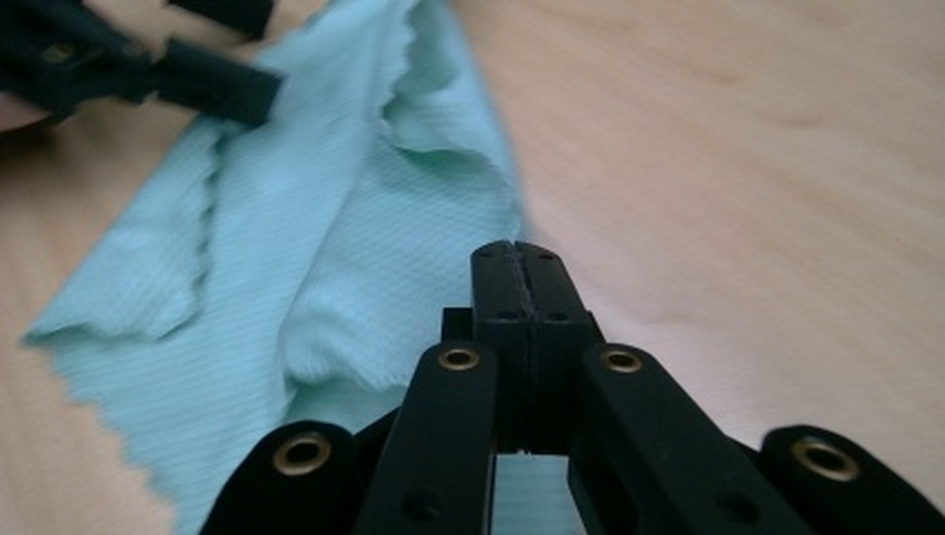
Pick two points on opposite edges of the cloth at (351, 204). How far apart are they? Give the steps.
True size ~ 17.3 cm
Opposite edges: (125, 438), (478, 75)
Size in the image = sqrt((478 - 125)**2 + (438 - 75)**2) = 506 px
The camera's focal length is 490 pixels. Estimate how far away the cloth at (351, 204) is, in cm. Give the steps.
Distance = focal length * true size / size in the image = 490 * 17.3 / 506 = 16.8 cm
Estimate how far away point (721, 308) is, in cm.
14.4
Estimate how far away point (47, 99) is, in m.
0.144
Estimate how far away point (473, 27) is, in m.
0.217
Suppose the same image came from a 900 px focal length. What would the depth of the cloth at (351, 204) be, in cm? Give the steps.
Distance = focal length * true size / size in the image = 900 * 17.3 / 506 = 30.8 cm
